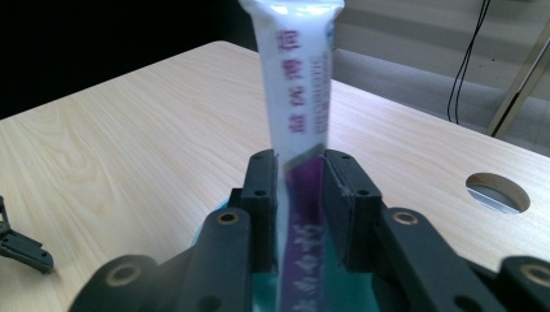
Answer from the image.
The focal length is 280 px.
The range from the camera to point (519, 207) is 10.2 inches.
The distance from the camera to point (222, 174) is 11.9 inches.
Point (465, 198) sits 10.2 inches from the camera.
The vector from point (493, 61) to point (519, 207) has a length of 46.5 inches.
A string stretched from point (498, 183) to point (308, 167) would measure 11.3 inches.
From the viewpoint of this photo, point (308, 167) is 3.6 inches away.
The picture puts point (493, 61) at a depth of 44.8 inches.
